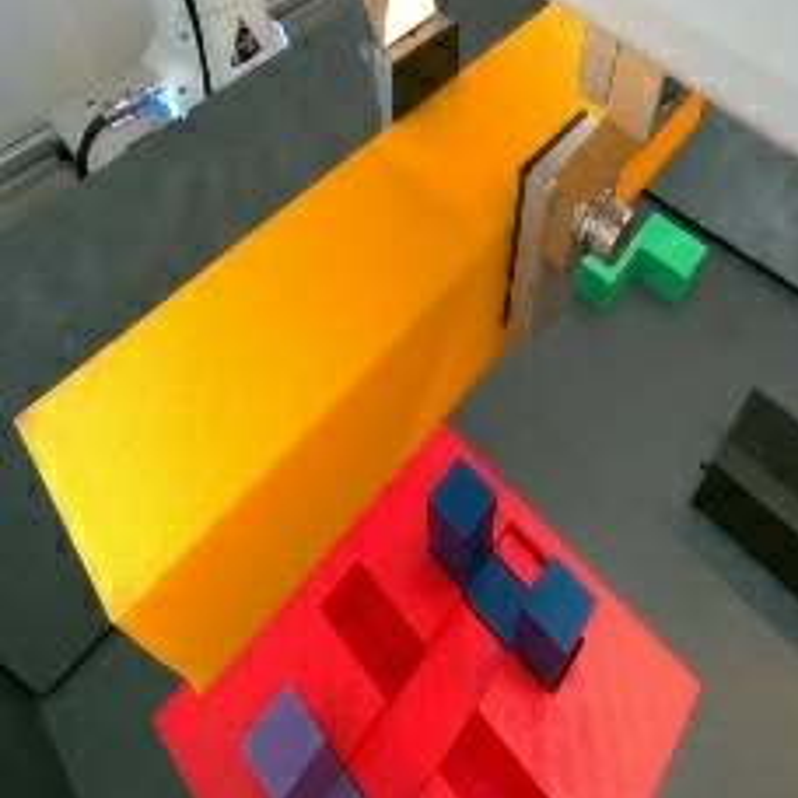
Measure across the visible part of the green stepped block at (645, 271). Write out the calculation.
Actual size ≈ 11.5 cm
Edge pixels: (592, 307), (694, 240)
Size in the image = √((694 - 592)² + (307 - 240)²) = 122 px
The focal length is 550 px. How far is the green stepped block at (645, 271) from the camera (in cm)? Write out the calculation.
Distance = focal length · actual size / size in the image = 550 · 11.5 / 122 = 51.8 cm
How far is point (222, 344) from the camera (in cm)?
11.1
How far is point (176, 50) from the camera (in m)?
0.55
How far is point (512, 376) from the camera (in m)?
0.50
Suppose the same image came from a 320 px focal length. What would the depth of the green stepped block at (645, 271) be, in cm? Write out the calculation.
Distance = focal length · actual size / size in the image = 320 · 11.5 / 122 = 30.2 cm
